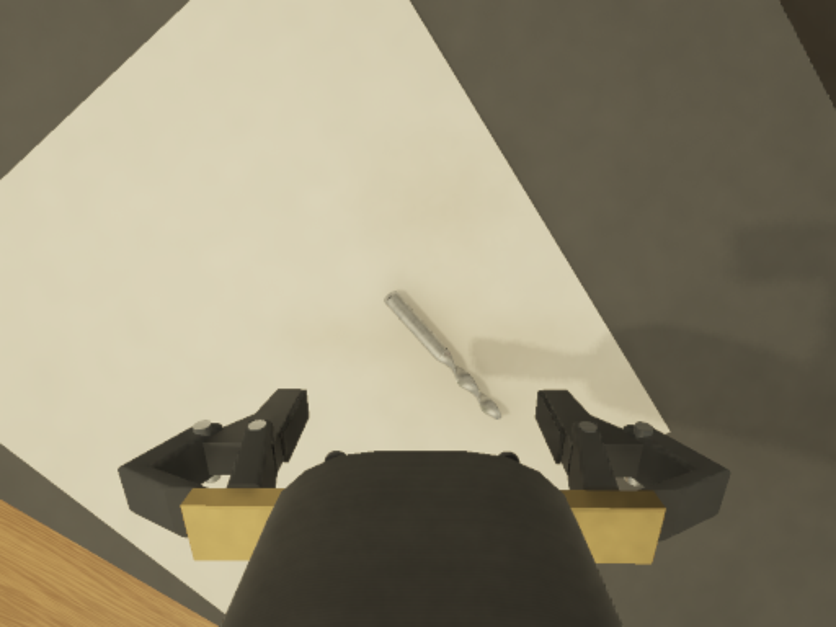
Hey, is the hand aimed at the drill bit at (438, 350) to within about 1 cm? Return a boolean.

false

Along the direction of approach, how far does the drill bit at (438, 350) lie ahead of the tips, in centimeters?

9.0 cm

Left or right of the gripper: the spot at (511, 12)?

right

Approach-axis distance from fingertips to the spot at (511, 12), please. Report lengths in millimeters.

105 mm

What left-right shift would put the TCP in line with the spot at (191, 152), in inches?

4.4 in to the left

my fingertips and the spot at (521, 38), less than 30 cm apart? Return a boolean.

true

